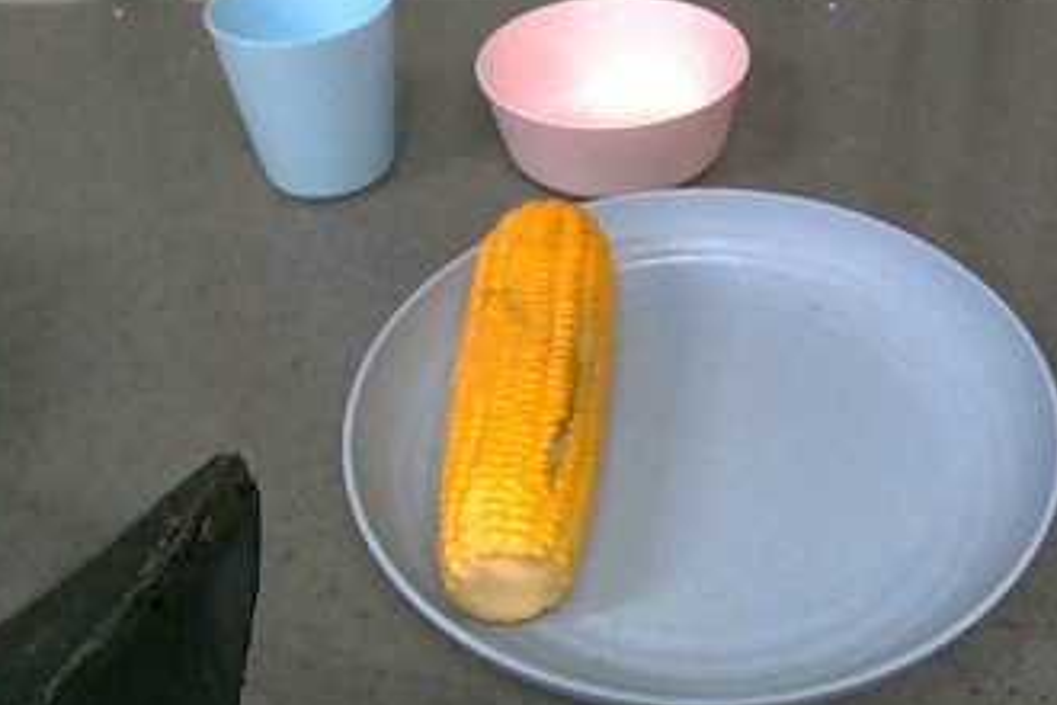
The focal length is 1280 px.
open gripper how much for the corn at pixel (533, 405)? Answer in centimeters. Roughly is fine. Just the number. 5
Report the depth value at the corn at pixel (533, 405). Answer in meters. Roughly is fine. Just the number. 0.37
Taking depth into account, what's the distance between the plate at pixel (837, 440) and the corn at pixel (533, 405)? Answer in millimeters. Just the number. 106
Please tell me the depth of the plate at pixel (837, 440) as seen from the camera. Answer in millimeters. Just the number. 417
